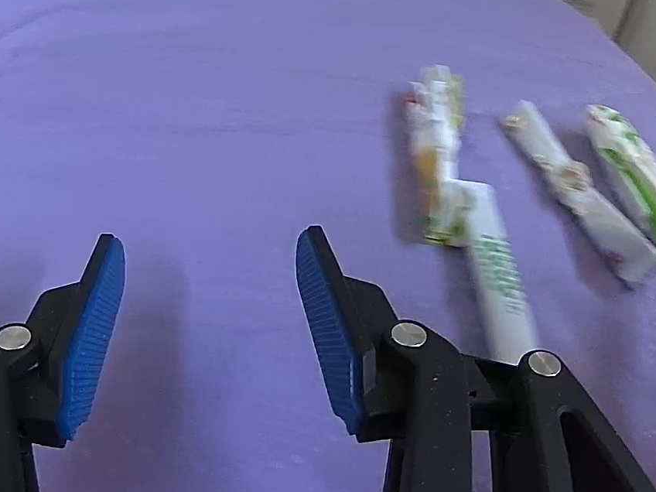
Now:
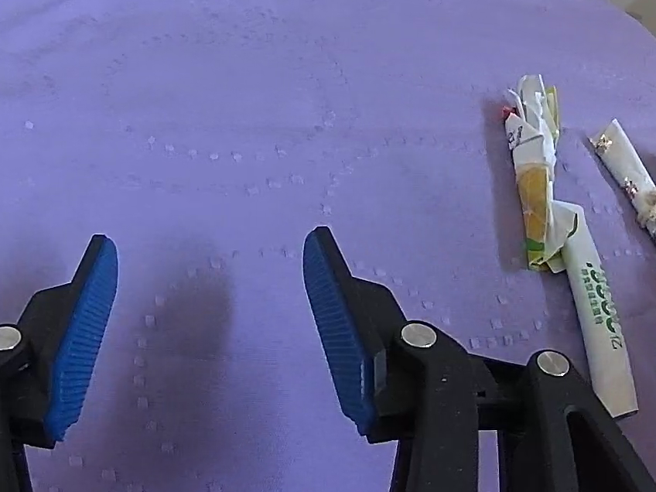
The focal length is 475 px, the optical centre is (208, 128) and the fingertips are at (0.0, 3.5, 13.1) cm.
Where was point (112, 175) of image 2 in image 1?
[57, 179]
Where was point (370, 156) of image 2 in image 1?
[283, 147]
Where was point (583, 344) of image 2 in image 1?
[477, 310]
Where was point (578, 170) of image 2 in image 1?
[488, 151]
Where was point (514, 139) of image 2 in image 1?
[410, 125]
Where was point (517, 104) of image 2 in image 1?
[415, 93]
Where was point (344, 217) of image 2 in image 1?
[260, 204]
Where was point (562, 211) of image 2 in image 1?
[456, 188]
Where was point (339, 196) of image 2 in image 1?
[250, 185]
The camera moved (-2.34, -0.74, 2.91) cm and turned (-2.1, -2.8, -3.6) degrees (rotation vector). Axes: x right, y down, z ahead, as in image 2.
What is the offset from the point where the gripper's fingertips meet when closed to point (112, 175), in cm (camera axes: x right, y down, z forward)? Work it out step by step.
In image 1: (57, 179)
Lens distortion: too large to triangulate
Depth by eye ≈ 17.5 cm
Right of the camera = (x − centre x) × depth / focal length = (112 − 208) × 17.5 / 475 = -3.5 cm
Down from the camera = (y − centre y) × depth / focal length = (175 − 128) × 17.5 / 475 = 1.7 cm
Offset = (right, down, depth) − fingertips = (-3.5, 1.7, 17.5) − (0.0, 3.5, 13.1) = (-3.5, -1.8, 4.4) cm
Between the fingers? no
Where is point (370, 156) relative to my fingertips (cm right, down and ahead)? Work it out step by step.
In image 1: (283, 147)
Lens distortion: too large to triangulate
Depth by eye ≈ 17.9 cm
Right of the camera ≈ 6.4 cm
Down from the camera ≈ 1.1 cm
Offset = (right, down, depth) − fingertips = (6.4, 1.1, 17.9) − (0.0, 3.5, 13.1) = (6.4, -2.4, 4.8) cm
Between the fingers? no
